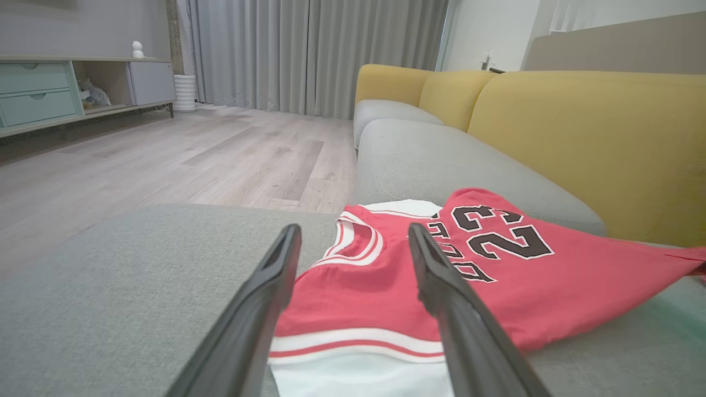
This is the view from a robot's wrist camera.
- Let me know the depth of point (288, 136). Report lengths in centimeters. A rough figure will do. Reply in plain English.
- I'd estimate 228 cm.
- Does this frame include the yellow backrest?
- yes
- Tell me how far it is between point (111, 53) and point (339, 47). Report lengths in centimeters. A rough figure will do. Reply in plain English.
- Roughly 217 cm.
